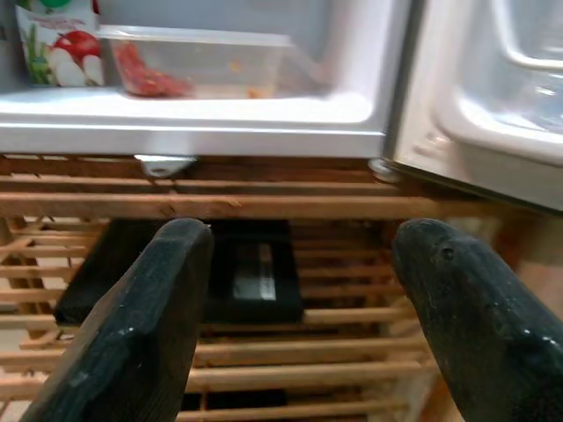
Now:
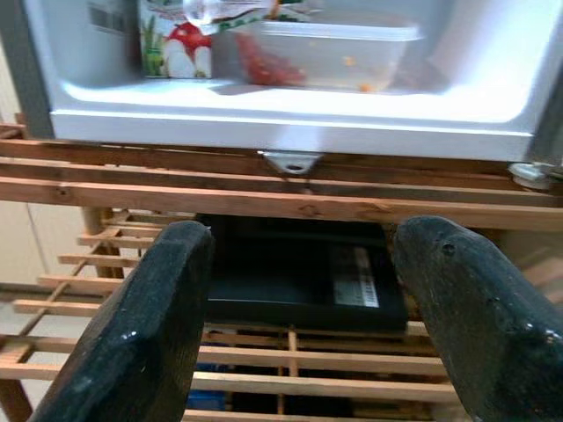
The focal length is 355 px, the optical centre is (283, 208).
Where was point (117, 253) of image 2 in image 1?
[34, 263]
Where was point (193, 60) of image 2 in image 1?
[83, 68]
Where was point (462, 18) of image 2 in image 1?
[339, 27]
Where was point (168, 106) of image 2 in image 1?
[39, 116]
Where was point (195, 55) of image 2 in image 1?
[84, 64]
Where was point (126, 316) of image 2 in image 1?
on the gripper
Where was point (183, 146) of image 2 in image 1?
[59, 154]
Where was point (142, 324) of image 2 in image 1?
on the gripper
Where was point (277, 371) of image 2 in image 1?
hidden
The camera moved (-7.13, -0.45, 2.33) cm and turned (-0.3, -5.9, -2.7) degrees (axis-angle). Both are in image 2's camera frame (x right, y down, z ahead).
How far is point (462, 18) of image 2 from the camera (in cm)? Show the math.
In image 1: (339, 27)
Lens distortion: small
Corrected for the turn = (339, 27) rotated by (0.3, 5.9, 2.7) degrees = (386, 24)
Parallax in x = 386 - 462 = -76 px
Pixels from centre = 386 - 283 = 103 px
Depth = (focal length · move right - pixels from centre · move ahead) / parallax = (355 · (-7.13) - 103 · 2.33) / (-76) = (-2531.15 - 239.99) / (-76) = -2771.14 / (-76) = 36.5 cm
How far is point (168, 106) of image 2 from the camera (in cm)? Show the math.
In image 1: (39, 116)
Lens distortion: small
Corrected for the turn = (39, 116) rotated by (0.3, 5.9, 2.7) degrees = (93, 110)
Parallax in x = 93 - 168 = -75 px
Pixels from centre = 93 - 283 = -190 px
Depth = (focal length · move right - pixels from centre · move ahead) / parallax = (355 · (-7.13) - (-190) · 2.33) / (-75) = (-2531.15 - (-442.7)) / (-75) = -2088.45 / (-75) = 27.8 cm
